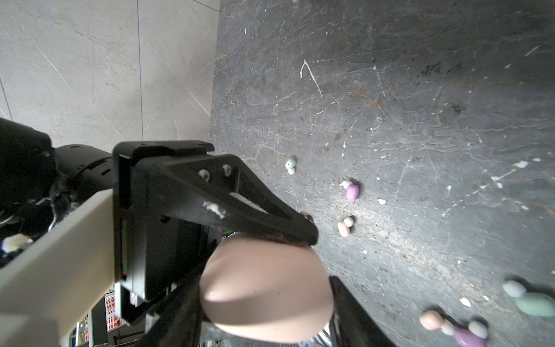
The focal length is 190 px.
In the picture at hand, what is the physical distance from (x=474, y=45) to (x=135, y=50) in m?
0.658

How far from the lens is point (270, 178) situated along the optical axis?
0.412 metres

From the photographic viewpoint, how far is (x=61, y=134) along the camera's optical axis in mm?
494

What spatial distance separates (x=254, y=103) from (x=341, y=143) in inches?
8.93

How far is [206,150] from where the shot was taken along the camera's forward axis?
0.133 metres

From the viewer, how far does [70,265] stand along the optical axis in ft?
0.255

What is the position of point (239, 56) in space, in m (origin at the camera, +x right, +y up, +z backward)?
(-0.061, 0.259, -0.457)

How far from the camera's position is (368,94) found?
244 millimetres

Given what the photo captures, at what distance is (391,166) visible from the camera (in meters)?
0.231

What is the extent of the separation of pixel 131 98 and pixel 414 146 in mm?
660

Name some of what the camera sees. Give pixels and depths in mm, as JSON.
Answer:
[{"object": "peach case", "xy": [268, 288], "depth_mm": 80}]

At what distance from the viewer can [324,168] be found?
0.305 meters

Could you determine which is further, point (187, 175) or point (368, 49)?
point (368, 49)

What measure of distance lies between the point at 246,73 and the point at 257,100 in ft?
0.241

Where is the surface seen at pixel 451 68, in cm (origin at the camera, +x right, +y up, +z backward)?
(17.6, 9.3, -18.4)

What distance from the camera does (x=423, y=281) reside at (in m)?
0.217

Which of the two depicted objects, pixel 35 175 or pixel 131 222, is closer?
pixel 131 222
